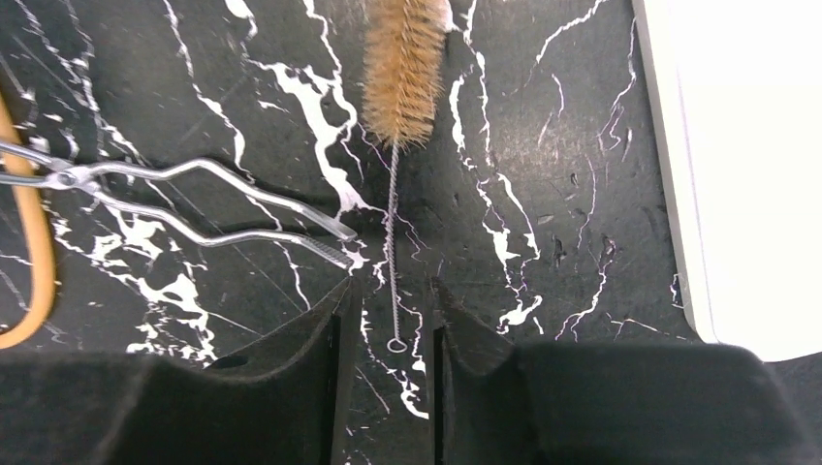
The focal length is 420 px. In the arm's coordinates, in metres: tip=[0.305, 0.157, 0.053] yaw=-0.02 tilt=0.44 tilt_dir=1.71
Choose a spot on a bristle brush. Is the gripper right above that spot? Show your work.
Bristle brush: at (406, 31)
Spot straight below the gripper: (399, 239)
Gap right in the image ~ 0.003 m
Gap up in the image ~ 0.082 m
Image right, in the arm's axes = (cos(yaw), sin(yaw)) = (cos(-0.02), sin(-0.02)) = (1.000, -0.020)
Image up, in the arm's axes = (-sin(yaw), cos(yaw)) = (0.020, 1.000)
Move = gap right * image right + gap up * image up = 0.003 * (1.000, -0.020) + 0.082 * (0.020, 1.000) = (0.005, 0.082) m
New position = tip + move = (0.305, 0.157) + (0.005, 0.082) = (0.310, 0.239) m
Distance to move = sqrt(0.005**2 + 0.082**2) = 0.082 m
Lined up (within 0.02 m)? 0.082 >= 0.02, so no
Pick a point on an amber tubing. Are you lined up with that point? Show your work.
Amber tubing: at (18, 167)
Spot straight below the gripper: (399, 239)
Gap right in the image ~ -0.159 m
Gap up in the image ~ 0.032 m
Image right, in the arm's axes = (cos(yaw), sin(yaw)) = (cos(-0.02), sin(-0.02)) = (1.000, -0.020)
Image up, in the arm's axes = (-sin(yaw), cos(yaw)) = (0.020, 1.000)
Move = gap right * image right + gap up * image up = -0.159 * (1.000, -0.020) + 0.032 * (0.020, 1.000) = (-0.158, 0.035) m
New position = tip + move = (0.305, 0.157) + (-0.158, 0.035) = (0.147, 0.192) m
Distance to move = sqrt((-0.158)**2 + 0.035**2) = 0.162 m
Lined up (within 0.02 m)? 0.162 >= 0.02, so no
